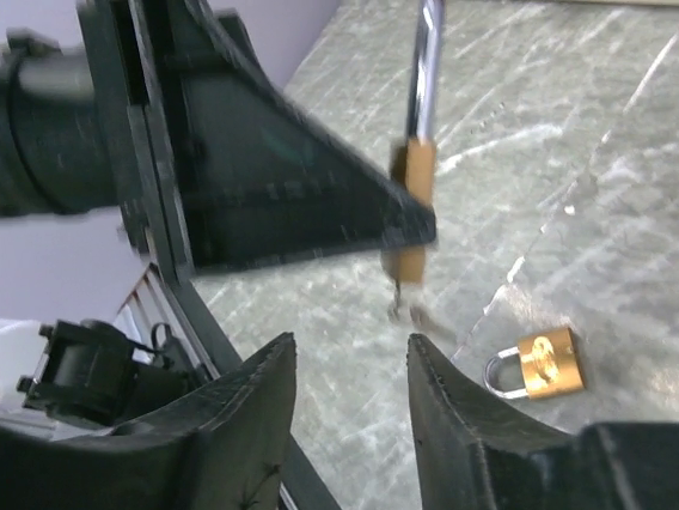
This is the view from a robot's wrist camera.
* **sensor-to-padlock @ (546, 353) distance:** 27 cm
* **sideways offset of the padlock @ (546, 353) from fingertips:** Right 11 cm
